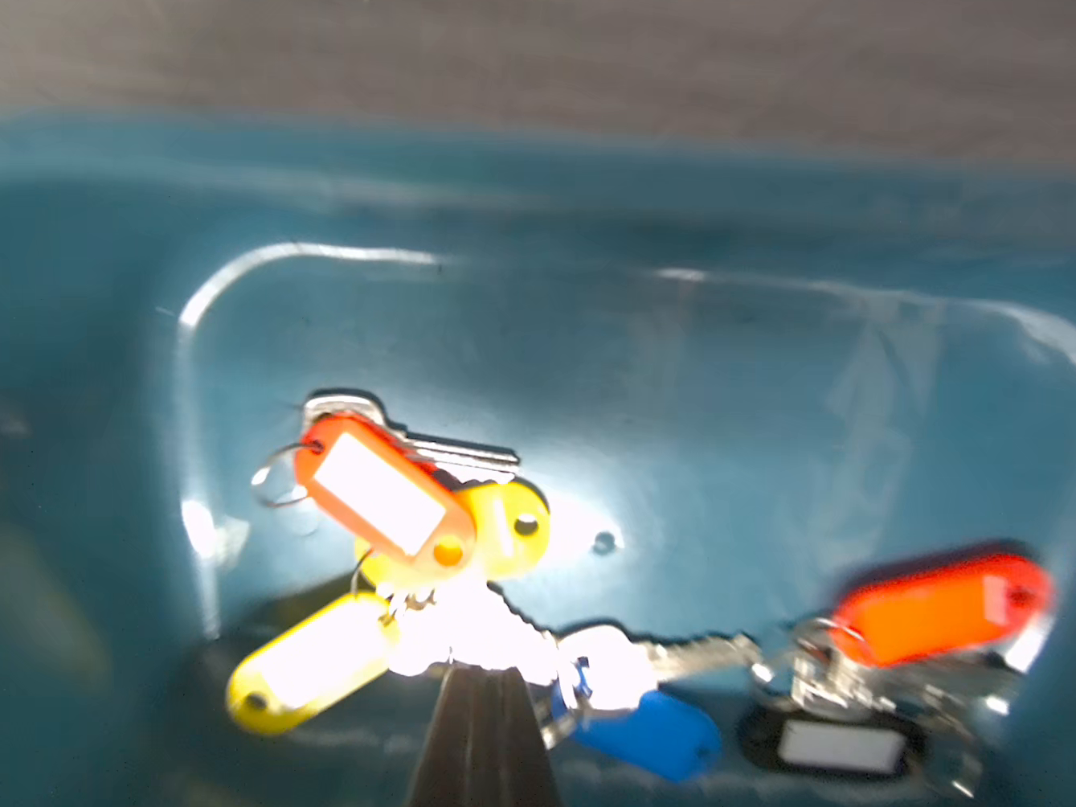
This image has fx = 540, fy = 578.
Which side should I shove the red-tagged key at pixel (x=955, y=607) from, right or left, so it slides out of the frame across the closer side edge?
left

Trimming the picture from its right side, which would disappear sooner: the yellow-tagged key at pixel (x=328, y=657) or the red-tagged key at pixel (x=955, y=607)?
the red-tagged key

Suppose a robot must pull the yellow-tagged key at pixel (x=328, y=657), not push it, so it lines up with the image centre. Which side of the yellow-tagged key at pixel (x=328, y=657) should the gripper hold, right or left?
right

